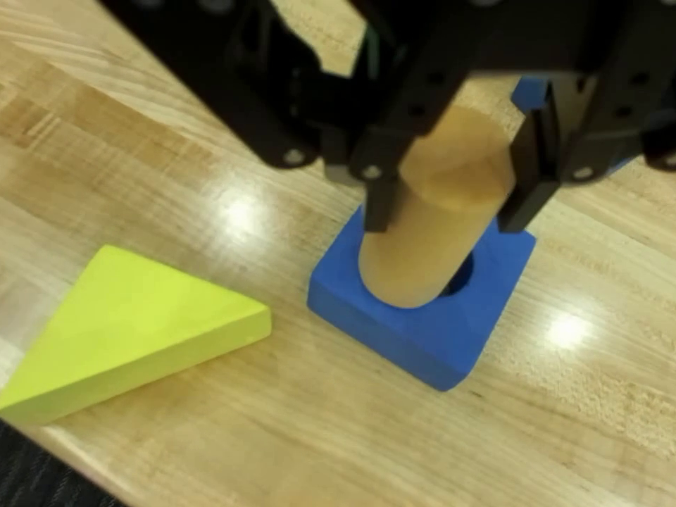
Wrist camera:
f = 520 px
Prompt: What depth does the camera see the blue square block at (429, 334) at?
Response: ~20.4cm

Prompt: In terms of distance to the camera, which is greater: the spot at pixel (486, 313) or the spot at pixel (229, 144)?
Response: the spot at pixel (229, 144)

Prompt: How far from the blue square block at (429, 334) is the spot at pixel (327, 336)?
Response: ~5.4cm

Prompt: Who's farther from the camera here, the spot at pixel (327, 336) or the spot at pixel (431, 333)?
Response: the spot at pixel (327, 336)

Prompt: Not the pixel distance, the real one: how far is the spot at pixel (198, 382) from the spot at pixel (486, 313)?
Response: ~12.7cm

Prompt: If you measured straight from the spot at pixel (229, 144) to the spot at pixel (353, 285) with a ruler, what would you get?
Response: ~11.5cm

